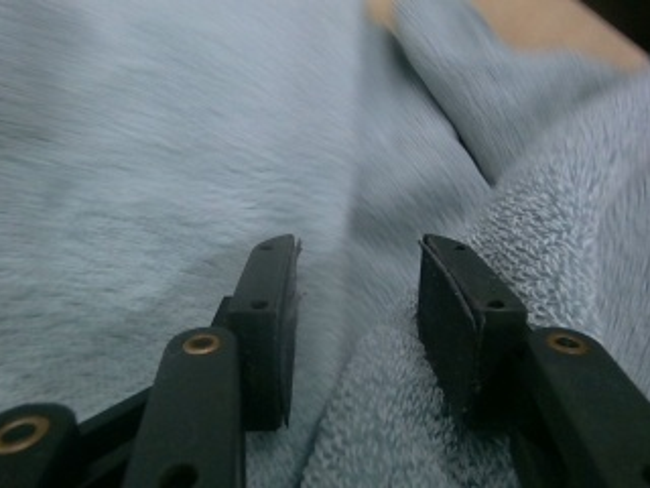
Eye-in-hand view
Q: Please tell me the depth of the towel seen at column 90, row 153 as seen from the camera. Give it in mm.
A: 118 millimeters
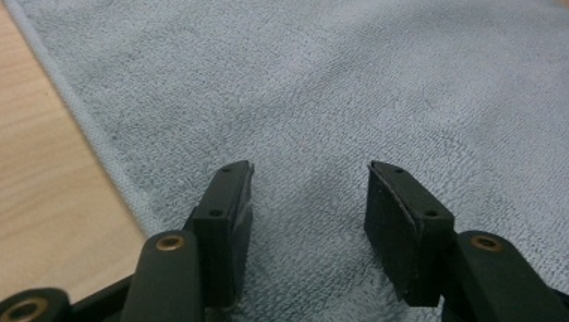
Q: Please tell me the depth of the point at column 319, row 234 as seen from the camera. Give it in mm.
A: 97 millimeters
